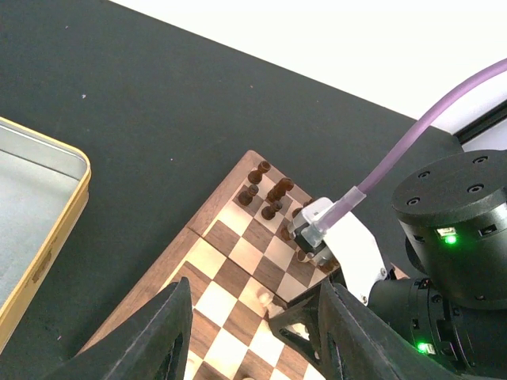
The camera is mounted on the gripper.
Question: How far ahead of the fingertips, in the direction they point, is the chessboard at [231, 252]? Tell me briefly.
Answer: 7.2 inches forward.

Question: From the jaws, how far left or right is the chessboard? Tell me briefly.
Answer: 1.0 inches left, roughly.

